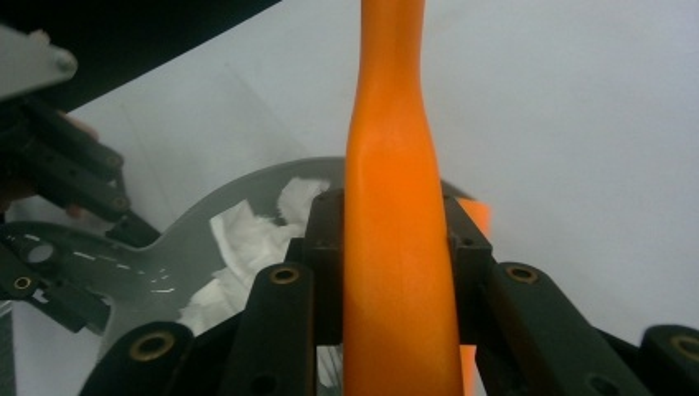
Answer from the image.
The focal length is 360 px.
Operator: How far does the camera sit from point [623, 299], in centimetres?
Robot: About 15 cm.
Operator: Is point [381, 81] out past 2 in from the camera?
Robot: yes
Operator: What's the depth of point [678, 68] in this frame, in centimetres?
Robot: Approximately 22 cm.
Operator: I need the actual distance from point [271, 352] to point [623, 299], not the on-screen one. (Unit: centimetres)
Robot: About 17 cm apart.
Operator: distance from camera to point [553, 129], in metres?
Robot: Estimated at 0.21 m.
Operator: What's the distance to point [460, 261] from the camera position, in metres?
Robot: Maybe 0.08 m.
